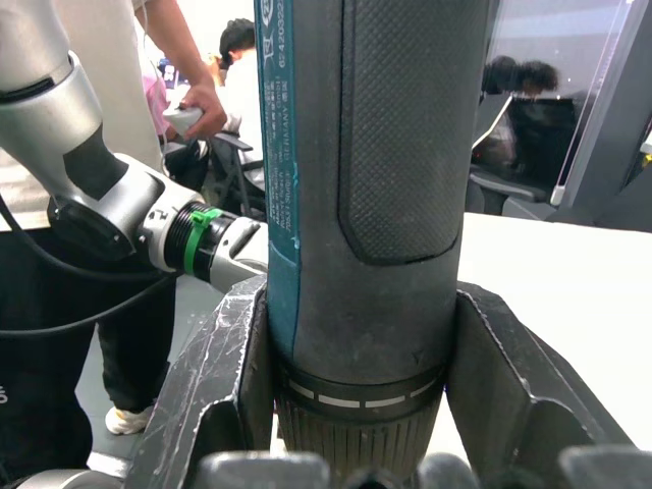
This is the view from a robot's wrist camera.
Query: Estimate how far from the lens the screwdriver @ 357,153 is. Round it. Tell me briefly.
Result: 6 cm.
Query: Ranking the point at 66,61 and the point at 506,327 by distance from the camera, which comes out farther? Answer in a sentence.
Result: I think the point at 66,61.
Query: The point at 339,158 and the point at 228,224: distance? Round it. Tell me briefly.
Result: 23 cm
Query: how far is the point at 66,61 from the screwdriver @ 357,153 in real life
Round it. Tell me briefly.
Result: 26 cm or so.
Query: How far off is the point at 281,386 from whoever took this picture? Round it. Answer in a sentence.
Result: Its depth is about 8 cm.
